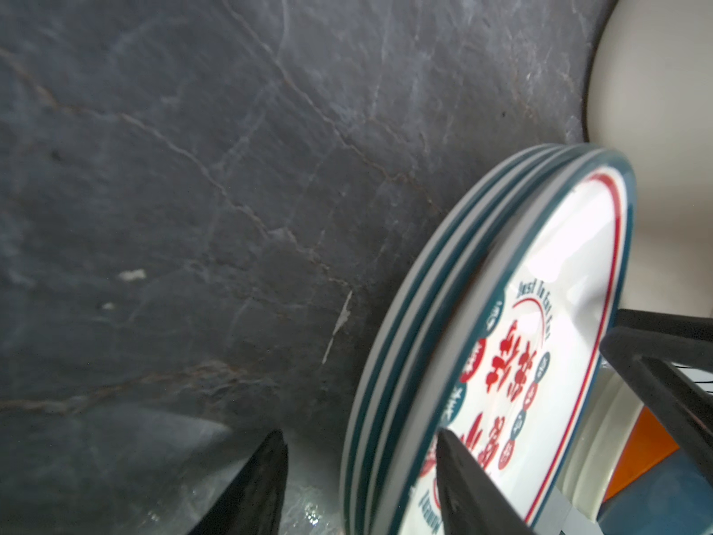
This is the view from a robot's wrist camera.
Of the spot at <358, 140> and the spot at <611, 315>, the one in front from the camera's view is the spot at <358, 140>.
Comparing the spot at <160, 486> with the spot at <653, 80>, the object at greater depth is the spot at <653, 80>.
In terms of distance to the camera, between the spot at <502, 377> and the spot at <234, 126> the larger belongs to the spot at <502, 377>.
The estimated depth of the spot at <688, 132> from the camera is 0.14 m.
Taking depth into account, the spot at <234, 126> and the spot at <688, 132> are 0.20 m apart.
